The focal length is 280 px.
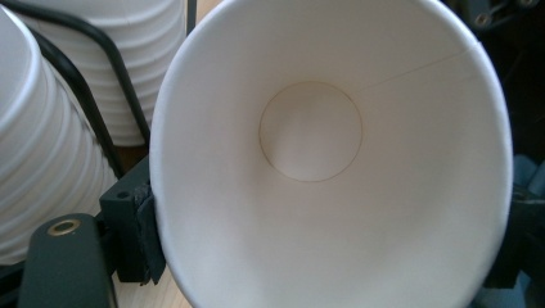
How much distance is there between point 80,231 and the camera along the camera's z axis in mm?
61

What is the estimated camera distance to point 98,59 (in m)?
0.146

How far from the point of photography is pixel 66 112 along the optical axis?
0.382 feet

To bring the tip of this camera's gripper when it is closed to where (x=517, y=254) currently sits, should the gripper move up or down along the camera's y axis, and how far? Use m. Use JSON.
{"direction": "down", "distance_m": 0.017}

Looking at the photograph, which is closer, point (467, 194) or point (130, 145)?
point (467, 194)

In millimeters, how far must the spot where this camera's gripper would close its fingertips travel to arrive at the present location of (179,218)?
52

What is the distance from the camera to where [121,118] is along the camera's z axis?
0.192 metres

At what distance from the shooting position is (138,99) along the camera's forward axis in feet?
0.577

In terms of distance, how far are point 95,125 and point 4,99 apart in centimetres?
6.0

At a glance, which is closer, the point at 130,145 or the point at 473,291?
the point at 473,291

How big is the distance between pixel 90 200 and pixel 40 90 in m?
0.072

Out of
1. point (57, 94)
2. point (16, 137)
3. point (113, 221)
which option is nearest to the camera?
point (113, 221)

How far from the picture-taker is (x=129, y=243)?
67mm

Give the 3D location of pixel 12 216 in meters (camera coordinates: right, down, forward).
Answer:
(-0.098, 0.023, 0.104)

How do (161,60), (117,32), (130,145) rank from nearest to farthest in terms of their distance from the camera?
(117,32)
(161,60)
(130,145)

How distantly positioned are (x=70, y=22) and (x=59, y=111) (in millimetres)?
45

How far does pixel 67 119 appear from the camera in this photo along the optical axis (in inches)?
4.58

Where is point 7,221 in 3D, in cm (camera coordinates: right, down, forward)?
(-10.0, 2.5, 10.4)

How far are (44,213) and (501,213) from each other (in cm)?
16.2

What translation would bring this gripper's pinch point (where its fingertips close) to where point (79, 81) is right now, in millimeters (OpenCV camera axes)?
(-95, -40, 8)

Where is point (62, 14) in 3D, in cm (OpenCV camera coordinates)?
(-9.4, -6.3, 12.4)

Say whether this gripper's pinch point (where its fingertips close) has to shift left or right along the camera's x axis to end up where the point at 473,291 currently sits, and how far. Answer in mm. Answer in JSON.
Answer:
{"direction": "right", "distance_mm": 39}

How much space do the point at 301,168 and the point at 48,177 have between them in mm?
116

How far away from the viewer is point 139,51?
0.153 metres

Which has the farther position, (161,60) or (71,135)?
(161,60)

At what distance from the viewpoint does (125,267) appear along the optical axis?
7.0cm
